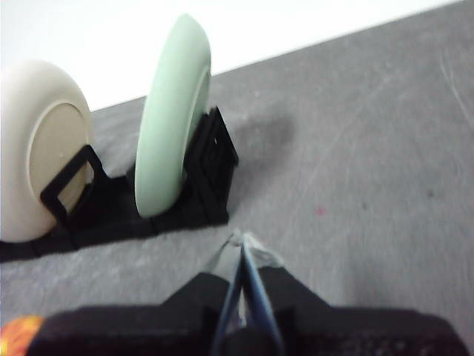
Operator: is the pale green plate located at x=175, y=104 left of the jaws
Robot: Yes
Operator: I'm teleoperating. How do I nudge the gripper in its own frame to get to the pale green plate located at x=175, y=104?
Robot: Left: 0.050 metres / up: 0.033 metres / forward: 0.139 metres
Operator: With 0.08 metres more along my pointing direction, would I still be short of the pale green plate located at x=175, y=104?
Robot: Yes
